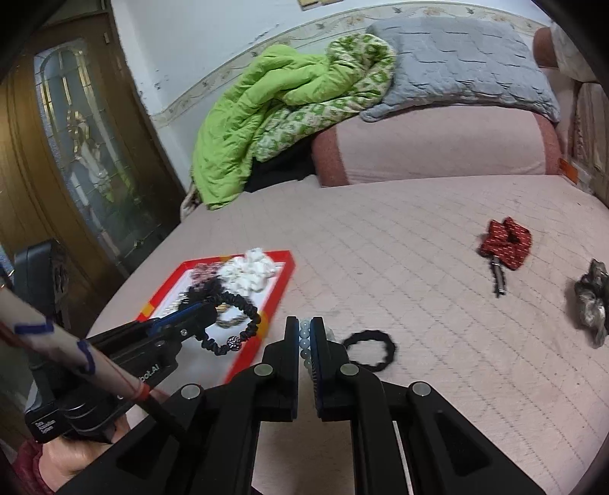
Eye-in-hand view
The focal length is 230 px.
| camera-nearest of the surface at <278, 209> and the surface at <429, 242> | the surface at <429, 242> |
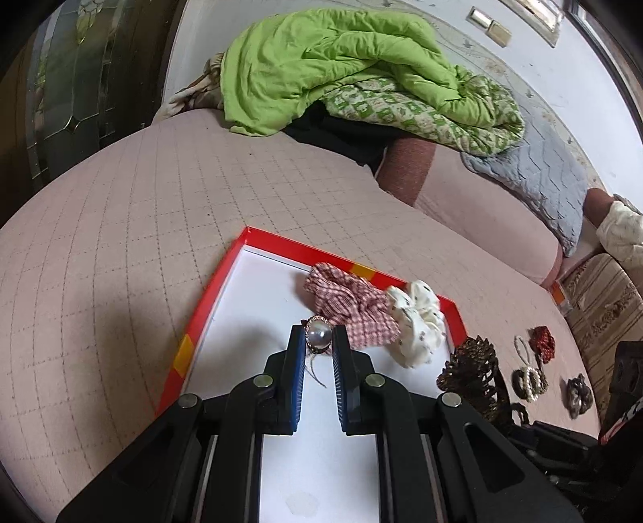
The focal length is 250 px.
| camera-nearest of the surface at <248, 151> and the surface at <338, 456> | the surface at <338, 456> |
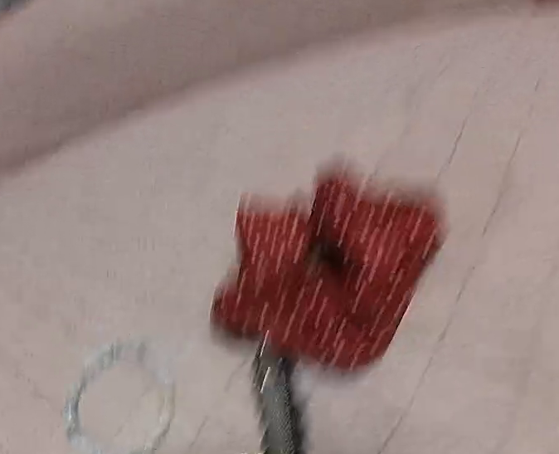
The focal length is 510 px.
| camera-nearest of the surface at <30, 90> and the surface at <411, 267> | the surface at <411, 267> |
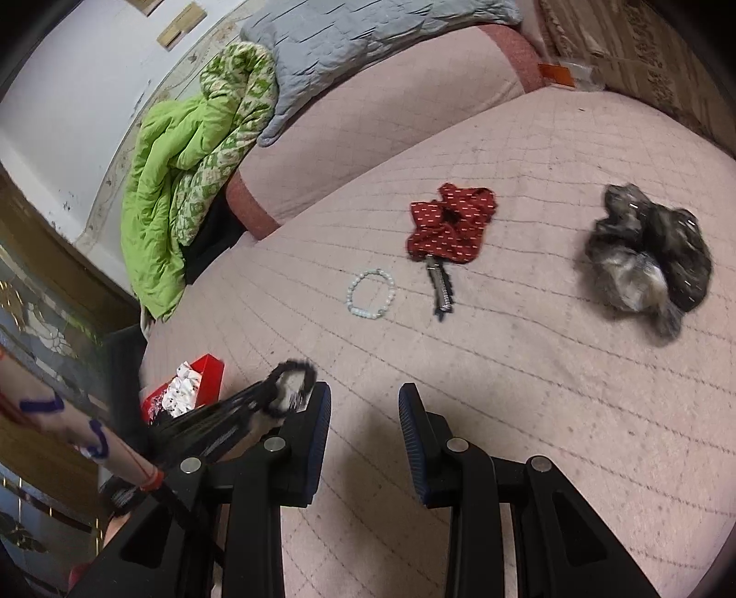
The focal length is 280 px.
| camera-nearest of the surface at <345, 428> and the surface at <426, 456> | the surface at <426, 456> |
